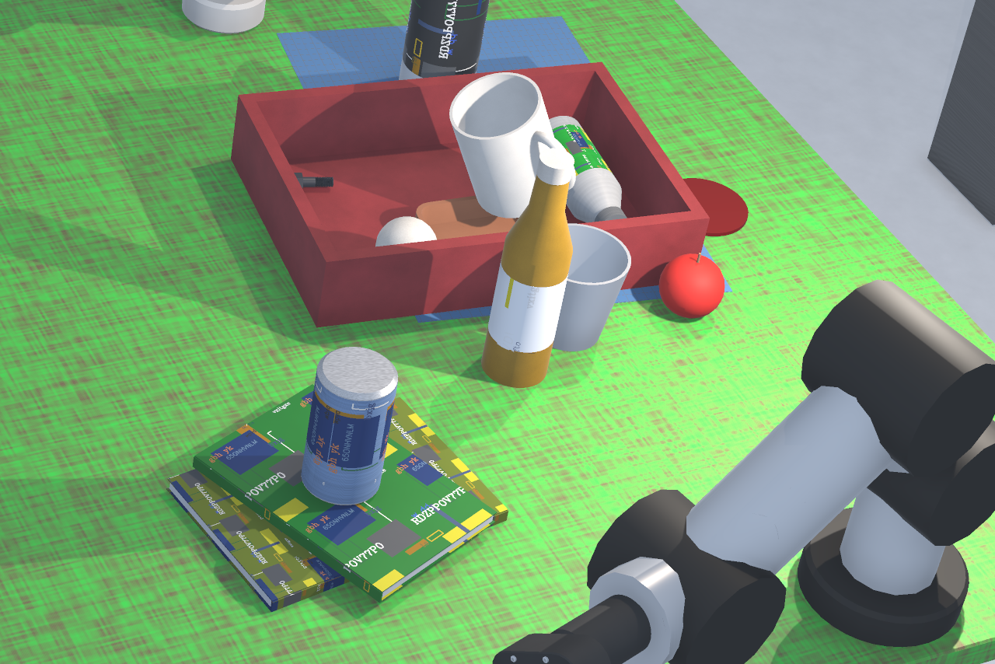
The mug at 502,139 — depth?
About 2.6 metres from the camera.
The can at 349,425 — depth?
About 2.3 metres from the camera.
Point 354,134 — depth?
About 2.7 metres from the camera.
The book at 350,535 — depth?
About 2.3 metres from the camera.
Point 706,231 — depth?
About 2.7 metres from the camera.
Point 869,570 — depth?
About 2.3 metres from the camera.
